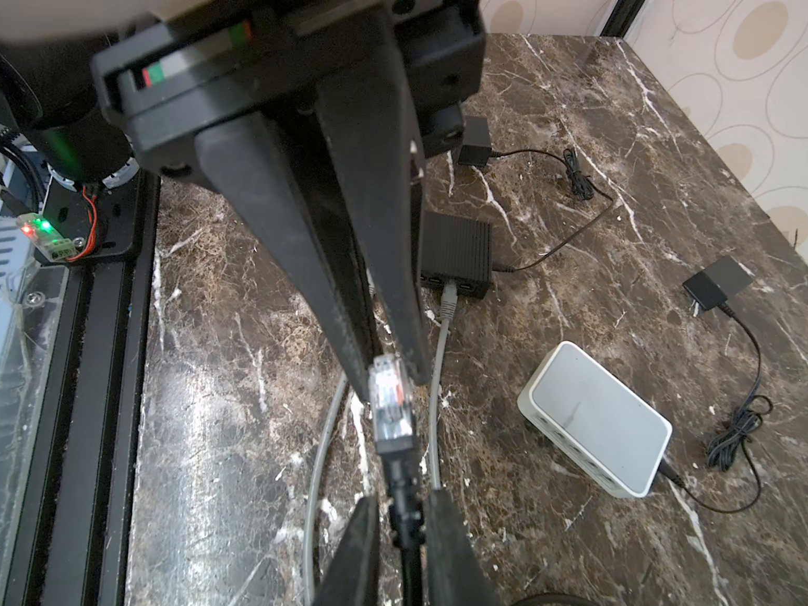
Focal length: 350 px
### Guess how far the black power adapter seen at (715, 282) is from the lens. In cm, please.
I'd say 35.1 cm.

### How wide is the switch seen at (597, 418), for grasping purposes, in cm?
Close to 7.5 cm.

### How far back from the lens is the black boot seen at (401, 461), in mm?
Estimated at 95 mm.

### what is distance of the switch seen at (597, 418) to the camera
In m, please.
About 0.274 m from the camera.

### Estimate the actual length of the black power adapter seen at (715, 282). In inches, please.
2.3 in.

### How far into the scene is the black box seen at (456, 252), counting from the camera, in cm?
32.0 cm from the camera.

